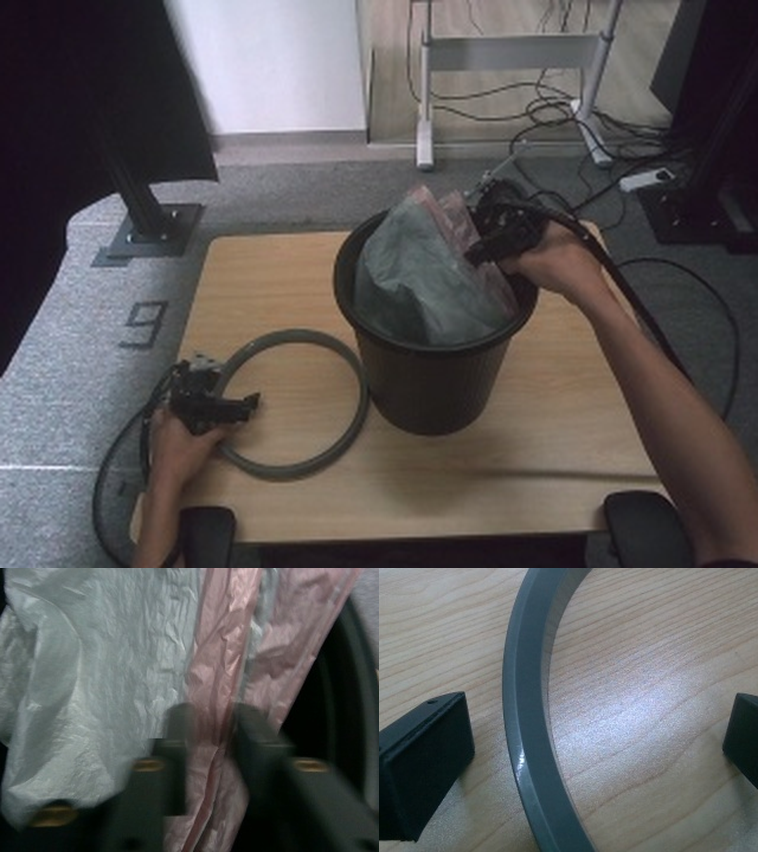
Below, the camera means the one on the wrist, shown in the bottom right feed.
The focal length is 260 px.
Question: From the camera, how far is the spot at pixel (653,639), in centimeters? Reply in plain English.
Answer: The camera sees the spot at pixel (653,639) at a depth of 11.3cm.

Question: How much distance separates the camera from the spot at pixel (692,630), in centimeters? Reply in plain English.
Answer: The spot at pixel (692,630) has a depth from the camera of 11.5cm.

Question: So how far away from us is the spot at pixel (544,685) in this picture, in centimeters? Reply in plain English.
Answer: The spot at pixel (544,685) appears at a camera distance of 8.1cm.

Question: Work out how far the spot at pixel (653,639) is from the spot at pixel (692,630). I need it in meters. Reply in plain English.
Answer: The direct distance between the spot at pixel (653,639) and the spot at pixel (692,630) works out to 0.020m.

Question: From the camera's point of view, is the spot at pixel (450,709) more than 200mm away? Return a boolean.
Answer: false

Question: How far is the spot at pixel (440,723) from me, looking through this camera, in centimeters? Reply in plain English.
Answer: The range from the camera to the spot at pixel (440,723) is 6.9cm.

